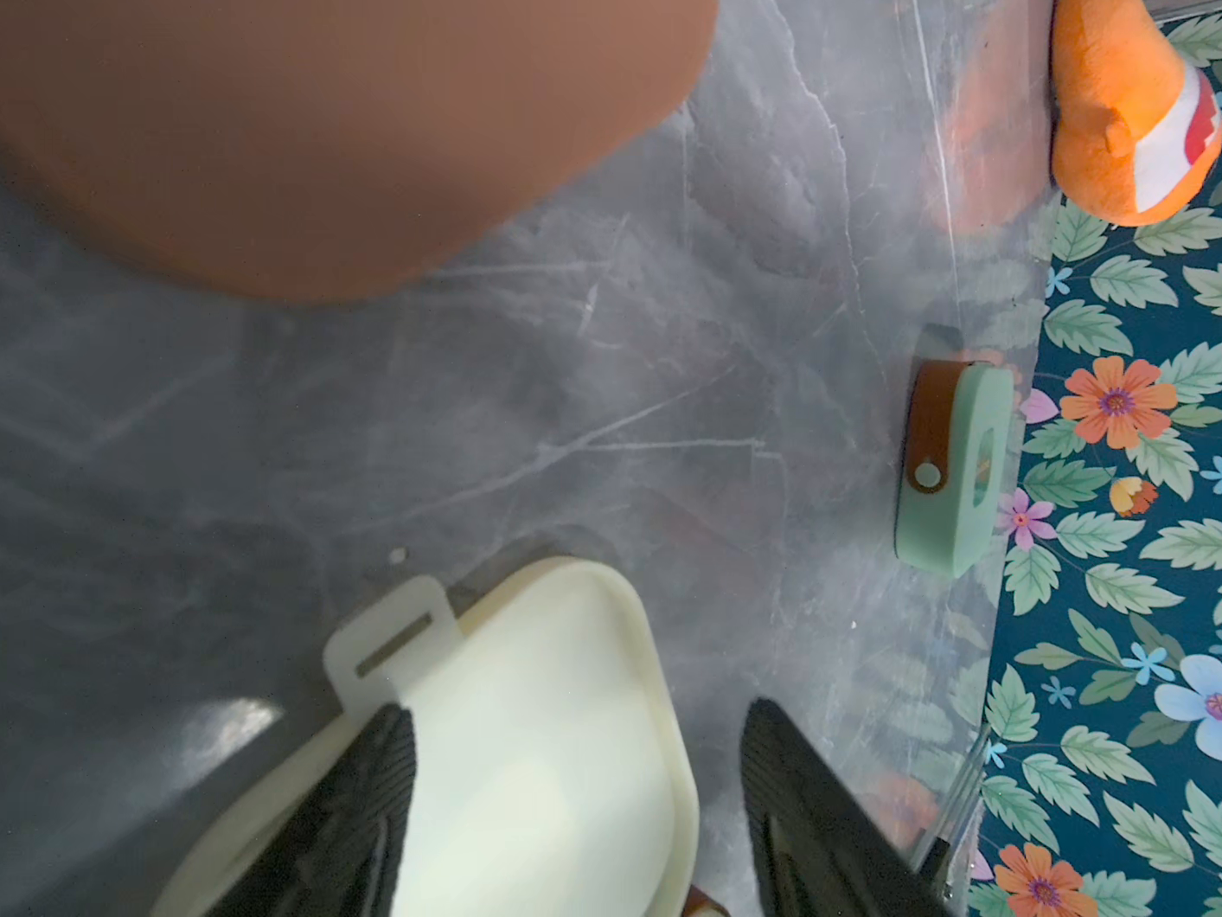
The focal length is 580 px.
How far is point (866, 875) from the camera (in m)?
0.060
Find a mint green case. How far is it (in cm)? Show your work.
Location: (947, 522)
Edge pixels: (938, 572), (967, 367)
Size in the image = √((967 − 938)² + (572 − 367)²) = 207 px
Real size ≈ 10.1 cm
Distance from the camera = focal length × real size ÷ size in the image = 580 × 10.1 ÷ 207 = 28.3 cm
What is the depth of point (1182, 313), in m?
0.568
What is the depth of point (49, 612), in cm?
6.9
